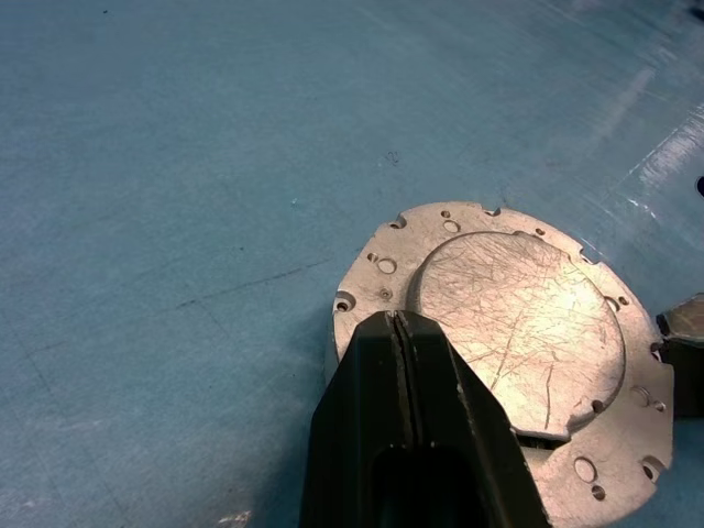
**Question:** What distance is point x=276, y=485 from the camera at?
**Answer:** 12.0 cm

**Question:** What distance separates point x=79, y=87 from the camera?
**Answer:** 19.9 cm

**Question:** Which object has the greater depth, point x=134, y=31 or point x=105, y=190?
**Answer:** point x=134, y=31

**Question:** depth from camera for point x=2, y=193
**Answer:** 15.3 cm

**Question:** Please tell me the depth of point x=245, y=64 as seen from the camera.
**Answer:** 24.5 cm

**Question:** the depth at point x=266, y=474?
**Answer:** 12.1 cm

